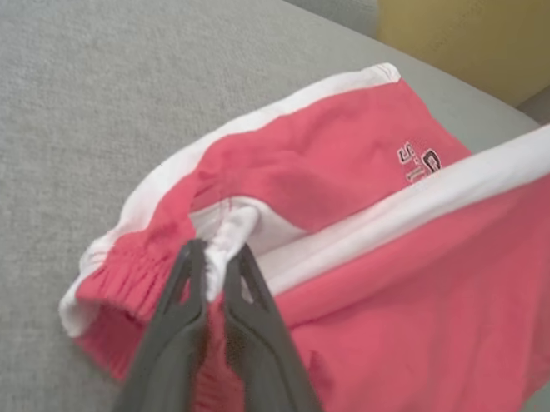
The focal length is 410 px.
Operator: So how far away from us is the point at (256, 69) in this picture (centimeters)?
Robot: Looks like 24.7 centimeters.
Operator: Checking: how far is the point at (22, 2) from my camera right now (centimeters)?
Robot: Approximately 17.2 centimeters.
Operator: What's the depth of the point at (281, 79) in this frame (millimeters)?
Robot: Close to 256 millimeters.
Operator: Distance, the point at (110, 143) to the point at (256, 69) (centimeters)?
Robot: About 11.8 centimeters apart.
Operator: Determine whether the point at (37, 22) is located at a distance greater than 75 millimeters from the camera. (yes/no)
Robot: yes
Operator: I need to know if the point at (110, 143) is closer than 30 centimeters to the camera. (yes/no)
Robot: yes
